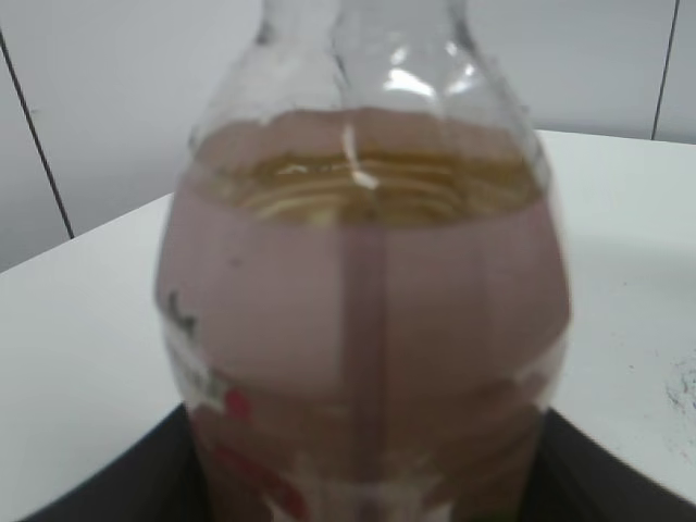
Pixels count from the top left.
Question: How far from the camera would you say the point at column 635, row 126 is in mm? Roughly is fine.
Answer: ~600 millimeters

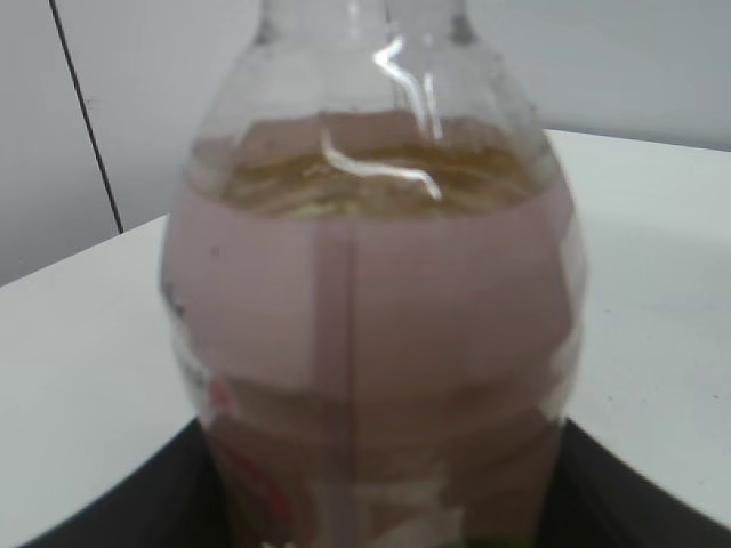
Question: How far from the camera would you say the point at column 594, row 234 is in mm? Roughly is fine.
Answer: ~423 millimeters

